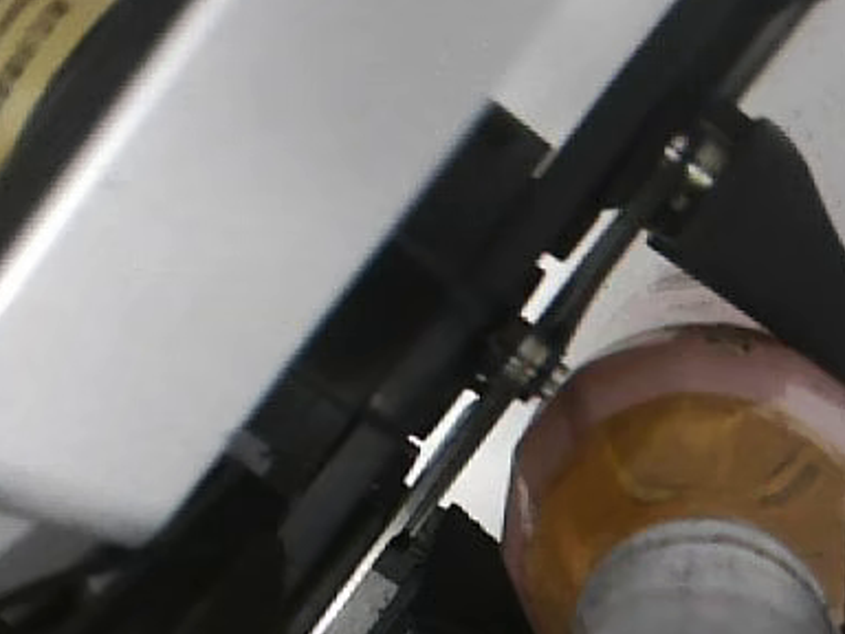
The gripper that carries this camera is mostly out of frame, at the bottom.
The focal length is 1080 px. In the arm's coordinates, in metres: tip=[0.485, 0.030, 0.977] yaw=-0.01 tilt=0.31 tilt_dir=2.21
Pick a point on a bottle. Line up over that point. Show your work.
Bottle: at (696, 476)
Where the gripper would land: (571, 612)
Offset right in the image: about 0.012 m
Offset up in the image: about 0.010 m
Image right, in the arm's axes = (cos(yaw), sin(yaw)) = (cos(-0.01), sin(-0.01)) = (1.000, -0.010)
Image up, in the arm's axes = (-sin(yaw), cos(yaw)) = (0.010, 1.000)
Move = offset right * image right + offset up * image up = 0.012 * (1.000, -0.010) + 0.010 * (0.010, 1.000) = (0.012, 0.010) m
Target = tip + move = (0.485, 0.030) + (0.012, 0.010) = (0.497, 0.040) m
Length of the move = sqrt(0.012^2 + 0.010^2) = 0.016 m
Lined up before the move (within 0.02 m)? 0.016 < 0.02, so yes
